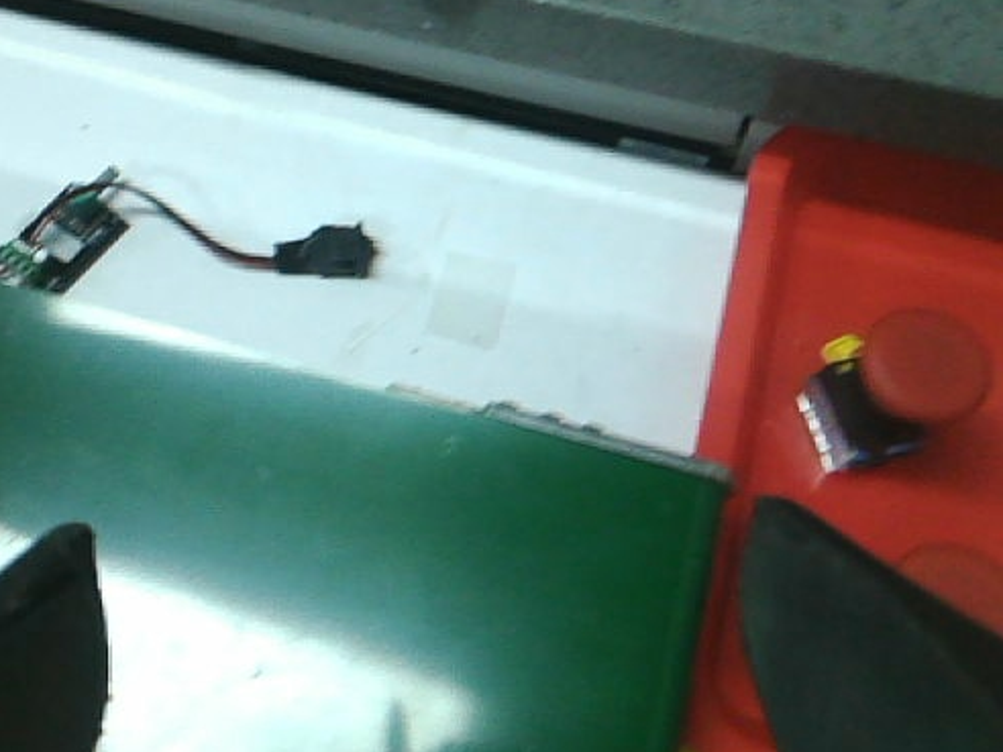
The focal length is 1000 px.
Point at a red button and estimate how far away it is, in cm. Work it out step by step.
Position in the image: (928, 369)
Opposite edges: (926, 310), (926, 422)
Size in the image = 422 − 310 = 112 px
Actual size ≈ 3.5 cm
Distance = focal length × actual size / size in the image = 1000 × 3.5 / 112 = 31.2 cm
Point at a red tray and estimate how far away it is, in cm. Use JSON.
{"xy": [859, 231], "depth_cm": 41.1}
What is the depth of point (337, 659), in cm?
29.3
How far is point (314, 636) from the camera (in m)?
0.296
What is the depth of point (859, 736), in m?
0.088
